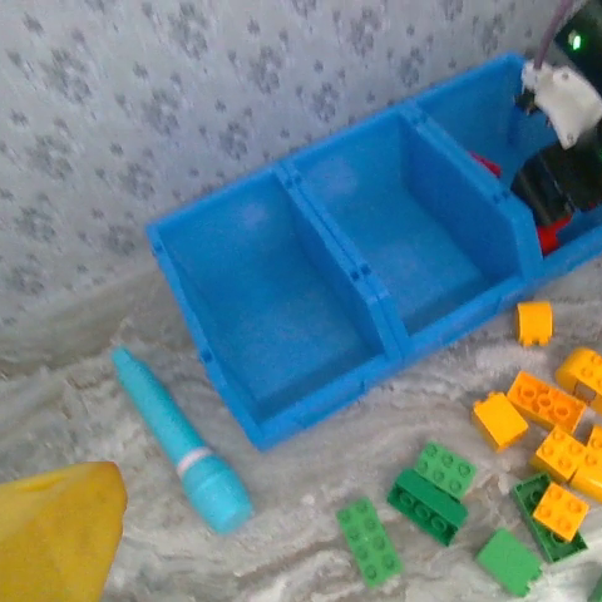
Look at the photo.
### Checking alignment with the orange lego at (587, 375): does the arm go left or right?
right

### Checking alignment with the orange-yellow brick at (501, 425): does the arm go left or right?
right

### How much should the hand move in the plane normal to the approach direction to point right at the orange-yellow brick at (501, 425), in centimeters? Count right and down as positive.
[11.8, 21.2]

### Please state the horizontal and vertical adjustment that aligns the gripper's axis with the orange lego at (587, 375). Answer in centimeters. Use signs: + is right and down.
[19.7, 17.5]

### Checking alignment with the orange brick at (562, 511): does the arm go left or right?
right

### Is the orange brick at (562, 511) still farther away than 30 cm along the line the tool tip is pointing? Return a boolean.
false

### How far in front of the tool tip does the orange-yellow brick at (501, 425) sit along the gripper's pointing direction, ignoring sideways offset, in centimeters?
27.4

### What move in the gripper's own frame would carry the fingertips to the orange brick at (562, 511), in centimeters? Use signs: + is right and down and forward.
[15.3, 24.0, 20.7]

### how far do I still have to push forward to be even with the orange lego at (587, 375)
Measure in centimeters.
29.8

